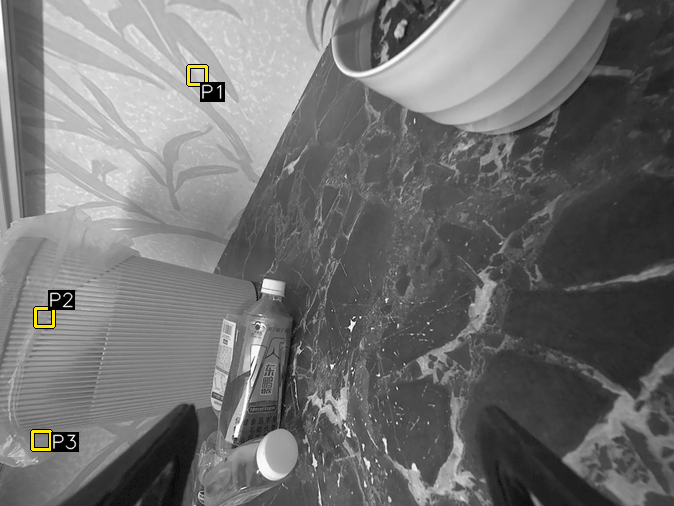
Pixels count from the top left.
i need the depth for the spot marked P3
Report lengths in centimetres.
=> 32.0 centimetres.
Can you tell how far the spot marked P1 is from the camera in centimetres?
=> 46.6 centimetres.
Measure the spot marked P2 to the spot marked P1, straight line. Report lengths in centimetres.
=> 38.6 centimetres.
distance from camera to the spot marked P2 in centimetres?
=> 31.1 centimetres.
